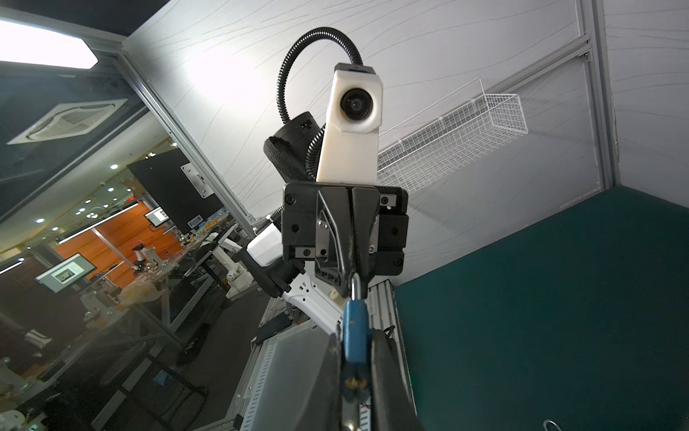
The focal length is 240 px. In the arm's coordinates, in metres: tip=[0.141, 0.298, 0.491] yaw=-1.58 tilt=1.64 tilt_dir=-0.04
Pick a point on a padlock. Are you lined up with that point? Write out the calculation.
Padlock: pixel (356, 332)
Going straight down, the gripper lands at: (354, 346)
Gap right in the picture: about 0.005 m
Gap up in the picture: about -0.005 m, ignoring height (the point only appears above the landing spot because of the viewpoint)
Picture right, in the arm's axes = (cos(yaw), sin(yaw)) = (cos(-1.58), sin(-1.58)) = (-0.009, -1.000)
Picture up, in the arm's axes = (-sin(yaw), cos(yaw)) = (1.000, -0.009)
Move = gap right * picture right + gap up * picture up = 0.005 * (-0.009, -1.000) + (-0.005) * (1.000, -0.009) = (-0.005, -0.005) m
New position = tip + move = (0.141, 0.298) + (-0.005, -0.005) = (0.136, 0.293) m
Distance to move = sqrt((-0.005)^2 + (-0.005)^2) = 0.007 m
Lined up (within 0.02 m)? 0.007 < 0.02, so yes
